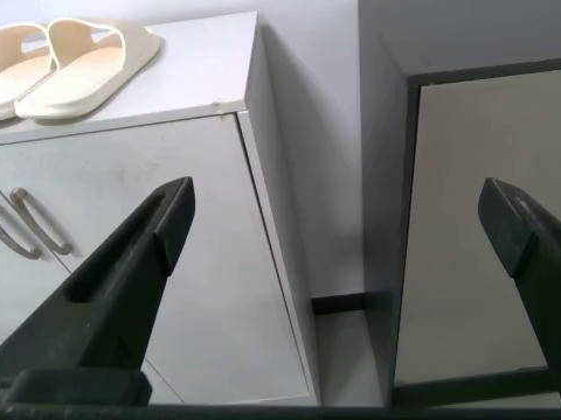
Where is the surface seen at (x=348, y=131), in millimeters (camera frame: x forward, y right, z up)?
(765, 140, 160)

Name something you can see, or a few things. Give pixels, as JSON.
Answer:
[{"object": "dark-topped cabinet", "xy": [527, 34]}]

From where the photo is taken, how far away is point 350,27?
2.079 feet

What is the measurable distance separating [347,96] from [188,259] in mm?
418

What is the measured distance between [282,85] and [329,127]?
12.8cm

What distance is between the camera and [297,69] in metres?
0.680

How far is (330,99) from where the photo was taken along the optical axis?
2.361 feet

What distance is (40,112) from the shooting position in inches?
15.37

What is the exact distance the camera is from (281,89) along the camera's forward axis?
0.704m

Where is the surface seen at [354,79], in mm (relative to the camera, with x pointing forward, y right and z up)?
(692, 138, 240)

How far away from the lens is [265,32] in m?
0.636

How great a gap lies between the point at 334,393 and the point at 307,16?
0.848 m

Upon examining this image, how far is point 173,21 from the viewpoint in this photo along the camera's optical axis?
614 millimetres

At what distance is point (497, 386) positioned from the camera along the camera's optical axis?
87.0 cm
